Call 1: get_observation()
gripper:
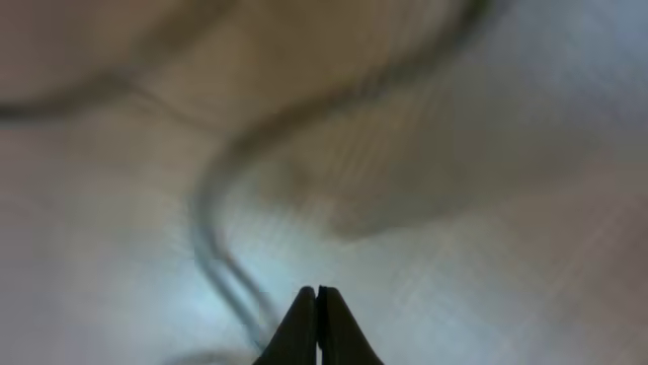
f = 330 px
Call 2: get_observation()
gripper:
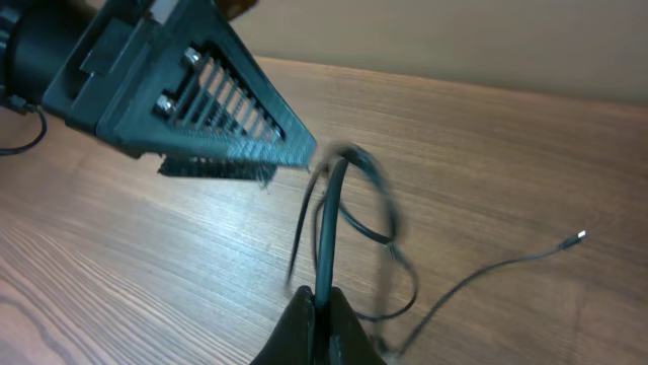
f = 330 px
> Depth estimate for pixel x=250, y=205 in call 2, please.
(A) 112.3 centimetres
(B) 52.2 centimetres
B
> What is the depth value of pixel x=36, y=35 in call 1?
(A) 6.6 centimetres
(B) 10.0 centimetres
B
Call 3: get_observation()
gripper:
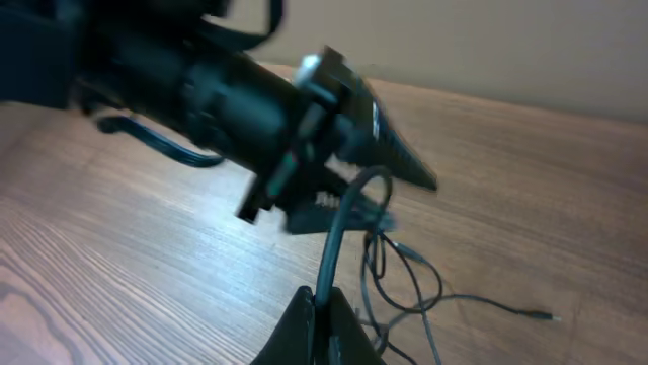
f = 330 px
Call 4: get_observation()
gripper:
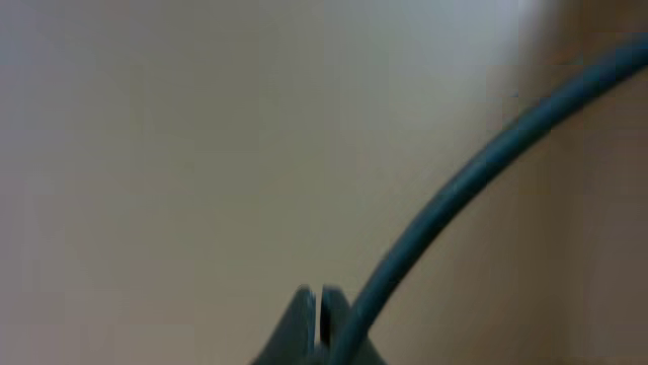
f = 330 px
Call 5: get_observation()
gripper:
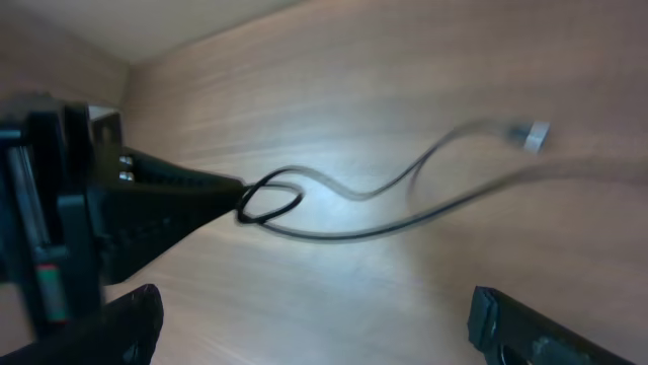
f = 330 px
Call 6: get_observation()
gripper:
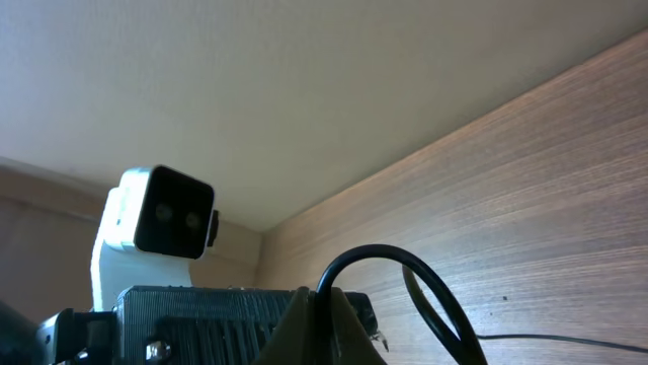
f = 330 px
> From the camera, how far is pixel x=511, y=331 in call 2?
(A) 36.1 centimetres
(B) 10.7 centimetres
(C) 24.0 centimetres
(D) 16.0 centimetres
A
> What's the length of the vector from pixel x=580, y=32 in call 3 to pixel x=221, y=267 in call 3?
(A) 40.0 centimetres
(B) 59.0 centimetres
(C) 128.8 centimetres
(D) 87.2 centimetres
B
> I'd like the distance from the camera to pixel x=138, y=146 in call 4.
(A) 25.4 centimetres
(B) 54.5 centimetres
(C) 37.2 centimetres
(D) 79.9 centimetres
C
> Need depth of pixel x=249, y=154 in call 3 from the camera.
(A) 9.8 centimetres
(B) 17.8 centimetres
B
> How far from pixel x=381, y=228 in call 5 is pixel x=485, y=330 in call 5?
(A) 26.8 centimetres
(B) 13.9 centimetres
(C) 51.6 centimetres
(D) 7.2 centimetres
A
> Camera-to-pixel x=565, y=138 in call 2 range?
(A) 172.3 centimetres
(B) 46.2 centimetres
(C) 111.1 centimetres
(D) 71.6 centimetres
B
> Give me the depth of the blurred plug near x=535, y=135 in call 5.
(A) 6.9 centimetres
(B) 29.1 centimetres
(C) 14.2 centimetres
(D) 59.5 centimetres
B
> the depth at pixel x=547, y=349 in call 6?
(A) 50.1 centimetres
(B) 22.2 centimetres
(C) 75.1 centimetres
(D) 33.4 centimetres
D
